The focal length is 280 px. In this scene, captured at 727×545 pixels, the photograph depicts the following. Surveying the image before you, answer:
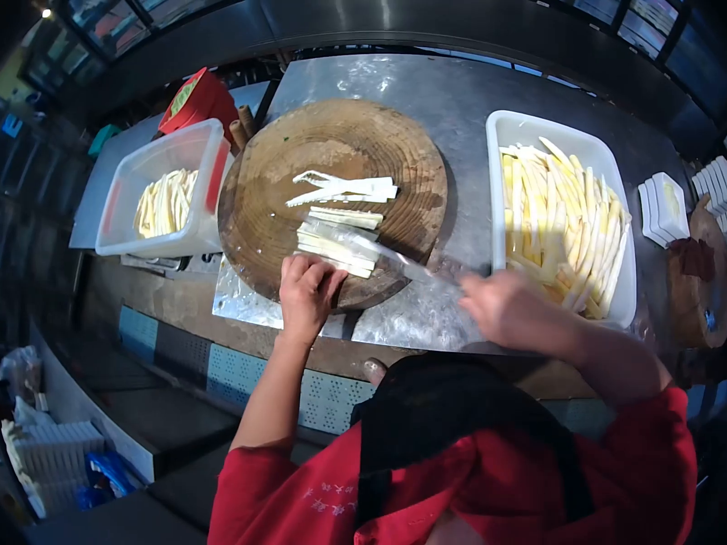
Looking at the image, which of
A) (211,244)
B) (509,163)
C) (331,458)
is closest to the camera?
(331,458)

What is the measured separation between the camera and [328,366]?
4.041ft

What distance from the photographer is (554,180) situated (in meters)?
0.40

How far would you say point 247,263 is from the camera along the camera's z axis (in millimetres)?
432

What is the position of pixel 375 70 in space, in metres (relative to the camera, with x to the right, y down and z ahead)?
(0.035, -0.550, 0.617)

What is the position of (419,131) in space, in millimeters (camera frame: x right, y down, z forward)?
(99, -249, 442)

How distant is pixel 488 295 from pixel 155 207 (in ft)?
2.28

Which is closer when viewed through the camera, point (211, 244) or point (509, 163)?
point (509, 163)

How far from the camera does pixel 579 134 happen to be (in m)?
0.39

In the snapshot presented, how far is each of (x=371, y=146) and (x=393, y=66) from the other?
395 mm

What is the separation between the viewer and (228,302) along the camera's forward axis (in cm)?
54.0

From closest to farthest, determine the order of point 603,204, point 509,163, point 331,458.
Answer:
point 331,458, point 603,204, point 509,163

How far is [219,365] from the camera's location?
49.21 inches

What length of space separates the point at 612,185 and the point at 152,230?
1.01m

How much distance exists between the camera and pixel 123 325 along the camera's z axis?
1.40 metres

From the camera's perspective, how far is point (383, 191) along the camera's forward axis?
418 millimetres

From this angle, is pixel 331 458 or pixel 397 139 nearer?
pixel 331 458

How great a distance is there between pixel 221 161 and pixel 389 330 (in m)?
0.43

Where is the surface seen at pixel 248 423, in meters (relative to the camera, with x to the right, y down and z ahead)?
(-0.150, 0.199, 0.305)

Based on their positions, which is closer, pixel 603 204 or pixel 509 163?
pixel 603 204

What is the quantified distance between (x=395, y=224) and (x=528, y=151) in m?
0.34

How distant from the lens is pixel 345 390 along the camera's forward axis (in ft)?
3.88

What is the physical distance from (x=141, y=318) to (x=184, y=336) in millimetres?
460
